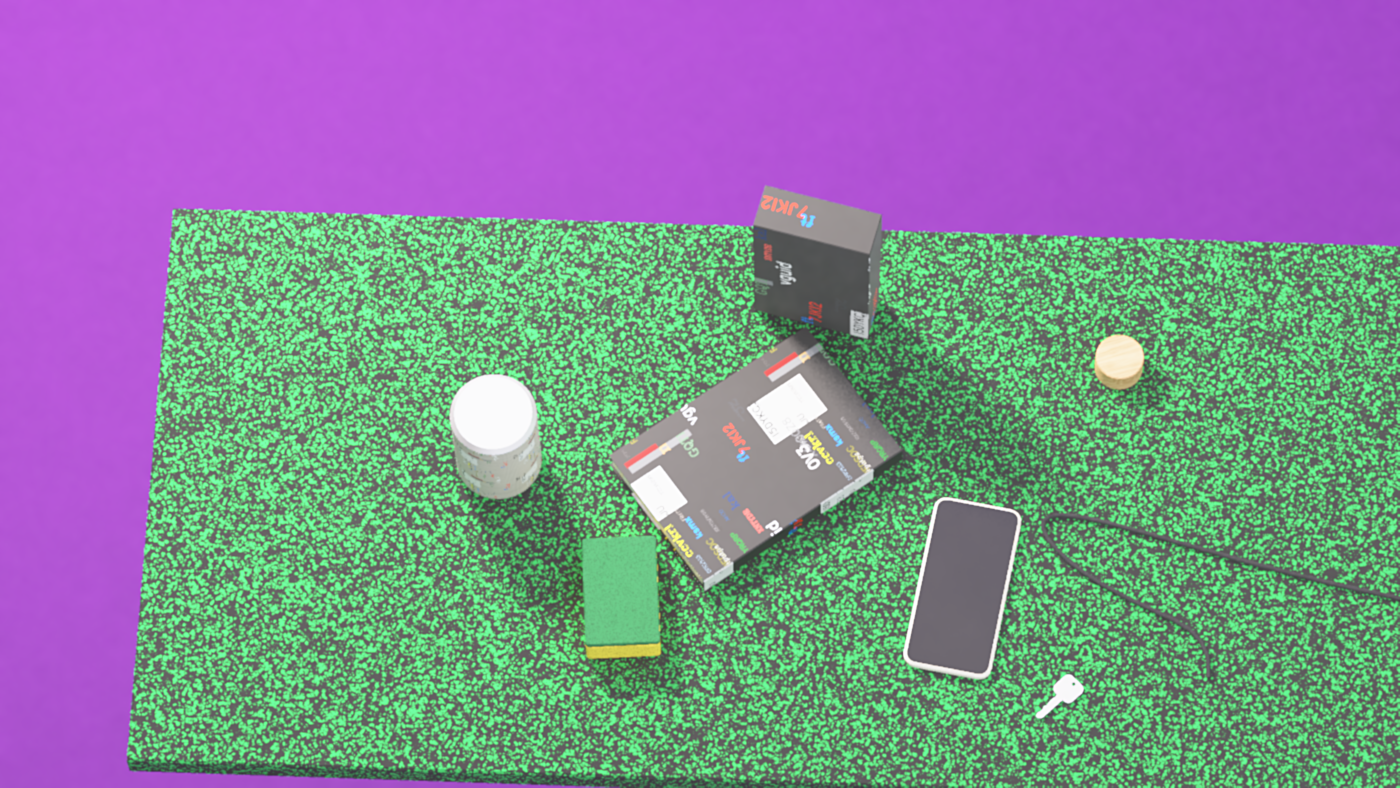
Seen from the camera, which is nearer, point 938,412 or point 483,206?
point 938,412

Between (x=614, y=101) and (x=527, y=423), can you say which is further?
(x=614, y=101)

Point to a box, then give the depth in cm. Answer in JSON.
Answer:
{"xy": [816, 261], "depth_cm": 484.9}

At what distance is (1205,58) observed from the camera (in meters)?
5.86

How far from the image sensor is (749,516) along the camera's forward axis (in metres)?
4.88

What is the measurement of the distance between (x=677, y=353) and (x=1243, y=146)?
41.31 inches

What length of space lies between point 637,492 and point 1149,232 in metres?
1.05

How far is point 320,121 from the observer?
5844 millimetres

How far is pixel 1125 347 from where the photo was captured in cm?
493.7

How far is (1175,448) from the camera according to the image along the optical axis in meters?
4.93

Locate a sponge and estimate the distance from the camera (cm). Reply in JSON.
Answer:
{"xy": [621, 597], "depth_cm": 484.4}

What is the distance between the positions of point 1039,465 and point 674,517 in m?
0.32

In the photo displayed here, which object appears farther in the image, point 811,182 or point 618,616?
point 811,182

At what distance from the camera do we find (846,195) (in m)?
5.80

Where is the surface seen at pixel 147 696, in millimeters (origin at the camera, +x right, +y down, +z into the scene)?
(-473, 259, 4852)

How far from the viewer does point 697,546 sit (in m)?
4.87

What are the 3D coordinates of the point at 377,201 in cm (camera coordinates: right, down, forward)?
(-33.0, -19.7, 580.8)

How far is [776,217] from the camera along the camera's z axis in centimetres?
481.9

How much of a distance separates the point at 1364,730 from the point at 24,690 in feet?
4.80
